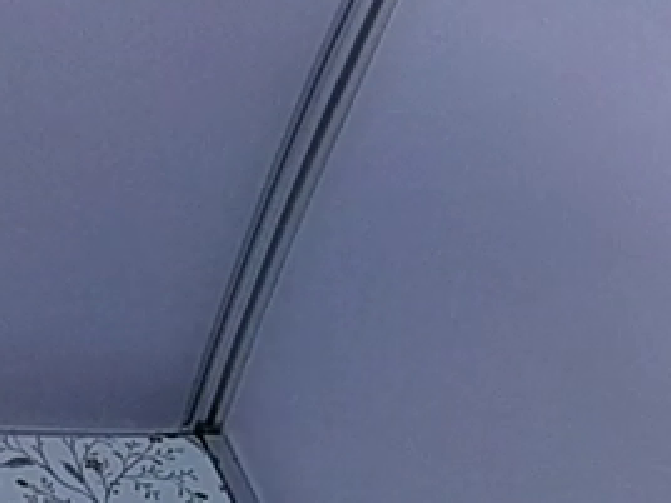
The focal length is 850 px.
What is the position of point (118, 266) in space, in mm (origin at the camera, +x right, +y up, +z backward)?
(-183, -9, -710)

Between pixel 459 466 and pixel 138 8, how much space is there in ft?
1.30

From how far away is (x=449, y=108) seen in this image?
582 mm

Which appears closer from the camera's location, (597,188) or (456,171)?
(597,188)

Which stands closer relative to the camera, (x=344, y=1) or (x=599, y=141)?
(x=599, y=141)

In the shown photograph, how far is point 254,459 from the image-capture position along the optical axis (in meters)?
0.75

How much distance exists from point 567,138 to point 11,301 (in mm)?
461

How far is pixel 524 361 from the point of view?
0.49 m

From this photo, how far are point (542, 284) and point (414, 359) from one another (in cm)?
12.5

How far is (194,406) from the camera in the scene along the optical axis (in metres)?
0.81

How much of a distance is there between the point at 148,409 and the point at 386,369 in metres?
0.30

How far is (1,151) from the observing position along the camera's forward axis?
619 millimetres

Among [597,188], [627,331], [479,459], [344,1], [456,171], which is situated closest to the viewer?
[627,331]

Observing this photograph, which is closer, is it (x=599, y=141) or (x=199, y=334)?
(x=599, y=141)

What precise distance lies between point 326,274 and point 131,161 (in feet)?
0.60

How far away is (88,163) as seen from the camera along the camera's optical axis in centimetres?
65.5

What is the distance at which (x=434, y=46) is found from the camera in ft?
2.00

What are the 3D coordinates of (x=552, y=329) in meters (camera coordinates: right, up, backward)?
(0.123, -0.043, -0.473)

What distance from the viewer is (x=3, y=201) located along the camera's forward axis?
2.099 feet

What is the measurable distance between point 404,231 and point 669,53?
239 mm

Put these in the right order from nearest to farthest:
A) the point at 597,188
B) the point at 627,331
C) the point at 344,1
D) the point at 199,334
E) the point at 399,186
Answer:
the point at 627,331
the point at 597,188
the point at 399,186
the point at 344,1
the point at 199,334

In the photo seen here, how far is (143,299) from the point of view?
2.412ft

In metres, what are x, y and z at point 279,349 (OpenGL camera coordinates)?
(-0.049, -0.083, -0.734)
